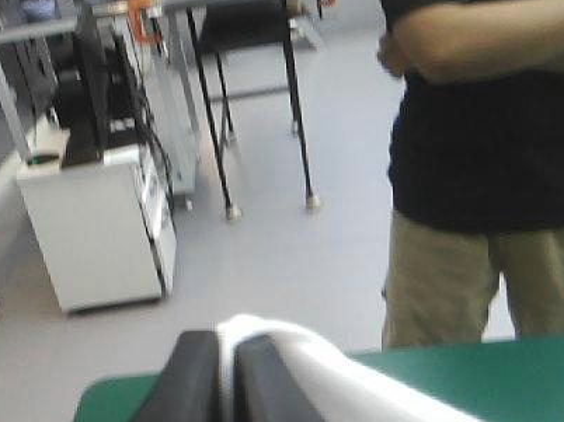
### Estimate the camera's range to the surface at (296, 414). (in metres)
0.089 metres

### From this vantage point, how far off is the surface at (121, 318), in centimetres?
239.8 centimetres

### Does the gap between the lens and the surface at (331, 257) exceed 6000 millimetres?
no

